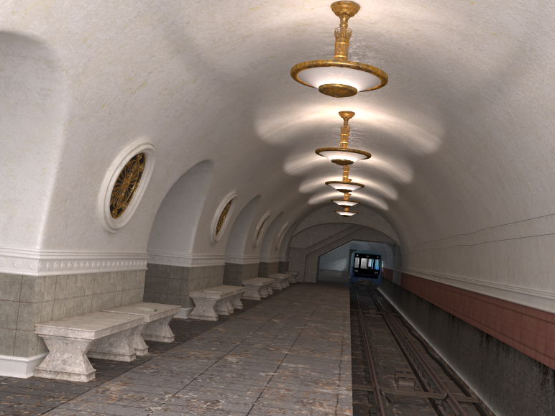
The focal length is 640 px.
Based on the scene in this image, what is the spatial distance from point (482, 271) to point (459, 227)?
1.88m

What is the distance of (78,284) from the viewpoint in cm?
718

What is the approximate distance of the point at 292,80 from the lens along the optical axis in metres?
9.18

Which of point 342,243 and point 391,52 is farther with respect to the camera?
point 342,243

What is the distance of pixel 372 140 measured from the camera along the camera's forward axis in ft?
44.5

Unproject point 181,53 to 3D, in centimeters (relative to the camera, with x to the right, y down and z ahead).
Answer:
(-101, -162, 675)

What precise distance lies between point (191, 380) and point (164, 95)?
3.20 meters

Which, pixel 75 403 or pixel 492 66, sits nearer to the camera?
pixel 75 403

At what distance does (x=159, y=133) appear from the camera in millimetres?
8092

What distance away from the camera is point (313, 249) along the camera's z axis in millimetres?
32098

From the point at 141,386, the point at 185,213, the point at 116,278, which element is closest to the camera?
the point at 141,386

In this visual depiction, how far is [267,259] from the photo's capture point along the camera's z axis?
79.0 ft

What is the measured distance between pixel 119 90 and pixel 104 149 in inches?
31.5

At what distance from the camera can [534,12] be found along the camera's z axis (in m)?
5.17

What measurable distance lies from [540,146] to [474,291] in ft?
20.3

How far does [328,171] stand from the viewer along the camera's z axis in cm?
1899

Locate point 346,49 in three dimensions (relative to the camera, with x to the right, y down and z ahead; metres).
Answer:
(0.70, -1.62, 6.51)

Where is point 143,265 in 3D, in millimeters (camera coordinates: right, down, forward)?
(-1957, 841, 9378)

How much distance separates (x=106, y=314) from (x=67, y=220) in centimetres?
139

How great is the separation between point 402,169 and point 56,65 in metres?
11.2

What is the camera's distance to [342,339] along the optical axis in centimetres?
1107

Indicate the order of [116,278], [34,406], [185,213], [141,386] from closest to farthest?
[34,406], [141,386], [116,278], [185,213]

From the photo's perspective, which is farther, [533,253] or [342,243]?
[342,243]
